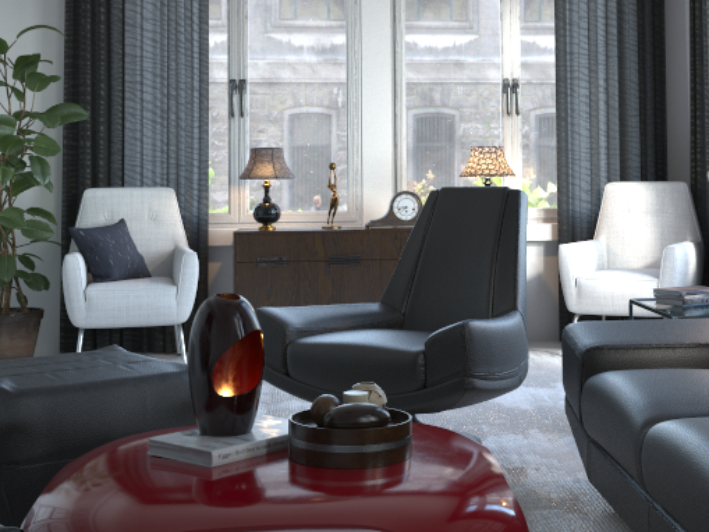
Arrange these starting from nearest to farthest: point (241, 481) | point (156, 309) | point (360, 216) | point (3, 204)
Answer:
point (241, 481) < point (156, 309) < point (3, 204) < point (360, 216)

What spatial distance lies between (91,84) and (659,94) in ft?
9.52

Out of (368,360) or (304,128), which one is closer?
(368,360)

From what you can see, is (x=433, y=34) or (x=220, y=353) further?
(x=433, y=34)

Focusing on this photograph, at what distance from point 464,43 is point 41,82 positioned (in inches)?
84.6

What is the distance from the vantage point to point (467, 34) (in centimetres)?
638

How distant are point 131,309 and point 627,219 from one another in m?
2.45

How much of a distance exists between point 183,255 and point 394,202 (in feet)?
3.46

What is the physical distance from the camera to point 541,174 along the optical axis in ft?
21.1

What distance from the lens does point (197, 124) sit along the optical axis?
20.6 feet

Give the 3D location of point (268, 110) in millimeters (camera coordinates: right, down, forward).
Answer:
(-446, -803, 6391)

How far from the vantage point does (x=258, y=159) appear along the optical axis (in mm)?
5956

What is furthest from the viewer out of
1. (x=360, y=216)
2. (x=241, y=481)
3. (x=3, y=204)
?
(x=360, y=216)

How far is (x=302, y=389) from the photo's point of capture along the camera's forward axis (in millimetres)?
3821

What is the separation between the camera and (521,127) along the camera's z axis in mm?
6420

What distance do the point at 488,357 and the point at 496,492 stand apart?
121 centimetres

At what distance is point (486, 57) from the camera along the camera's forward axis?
639 cm

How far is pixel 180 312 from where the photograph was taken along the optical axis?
5.67m

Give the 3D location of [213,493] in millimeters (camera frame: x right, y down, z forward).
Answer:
(-245, 397, 2261)

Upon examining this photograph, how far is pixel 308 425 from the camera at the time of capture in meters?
2.52

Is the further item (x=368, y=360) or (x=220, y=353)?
(x=368, y=360)

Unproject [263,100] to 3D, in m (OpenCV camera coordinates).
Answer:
(-0.47, -0.85, 6.39)

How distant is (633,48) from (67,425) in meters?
4.11
